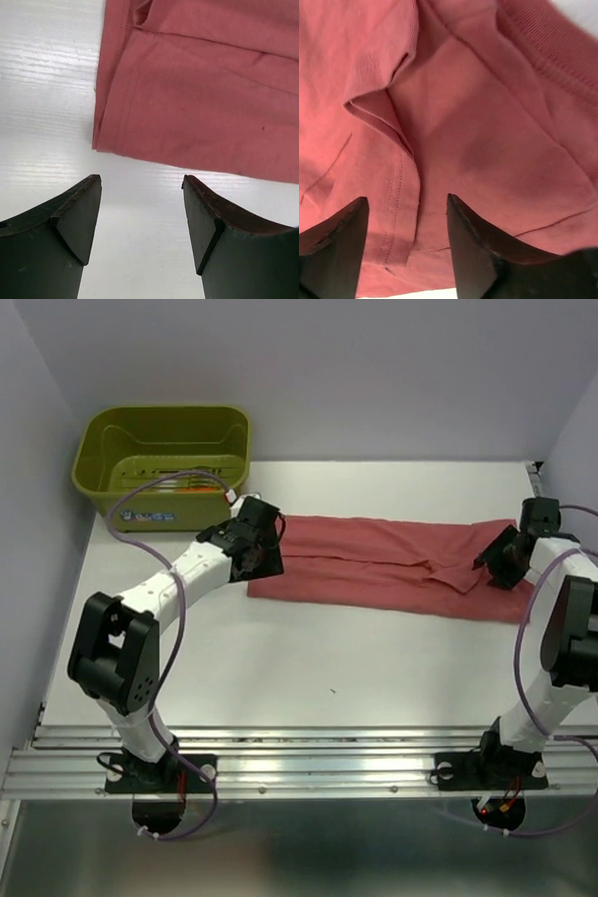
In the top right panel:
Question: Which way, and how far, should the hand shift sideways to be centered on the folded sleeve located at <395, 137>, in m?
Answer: Left 0.007 m.

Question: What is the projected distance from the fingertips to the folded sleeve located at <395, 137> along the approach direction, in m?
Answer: Approximately 0.035 m.

